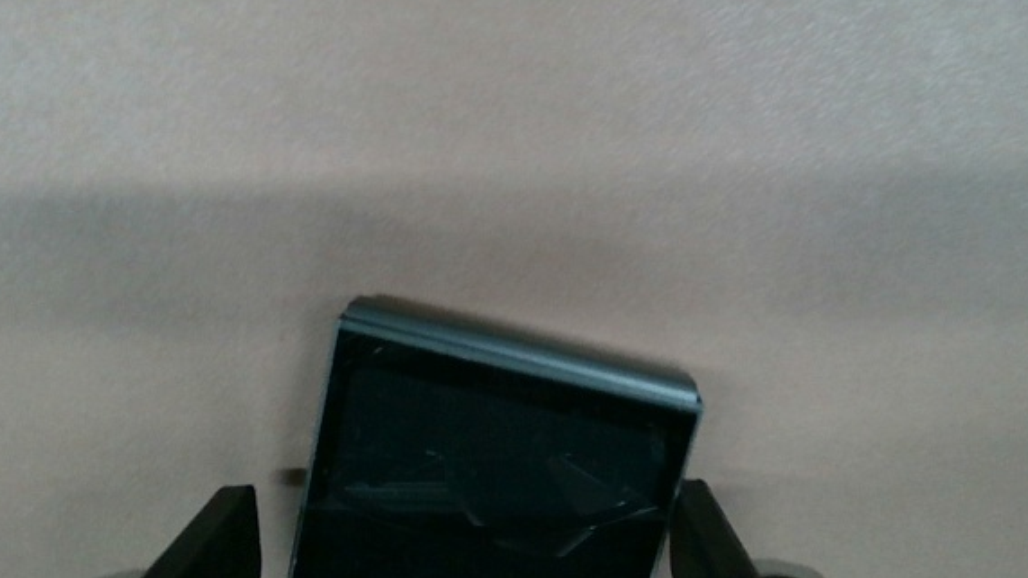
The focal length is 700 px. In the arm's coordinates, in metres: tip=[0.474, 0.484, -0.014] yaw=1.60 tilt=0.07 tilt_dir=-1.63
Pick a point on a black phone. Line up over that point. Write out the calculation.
Black phone: pixel (490, 530)
Spot straight below the gripper: (464, 495)
Offset right in the image: about 0.009 m
Offset up in the image: about 0.007 m, ignoring height (the point only appears below the landing spot because of the viewpoint)
Image right, in the arm's axes = (cos(yaw), sin(yaw)) = (cos(1.60), sin(1.60)) = (-0.029, 1.000)
Image up, in the arm's axes = (-sin(yaw), cos(yaw)) = (-1.000, -0.029)
Move = offset right * image right + offset up * image up = 0.009 * (-0.029, 1.000) + 0.007 * (-1.000, -0.029) = (-0.007, 0.009) m
Goal = tip + move = (0.474, 0.484) + (-0.007, 0.009) = (0.467, 0.493) m
Distance to move = sqrt((-0.007)^2 + 0.009^2) = 0.011 m
Already lined up (within 0.02 m)? 0.011 < 0.02, so yes
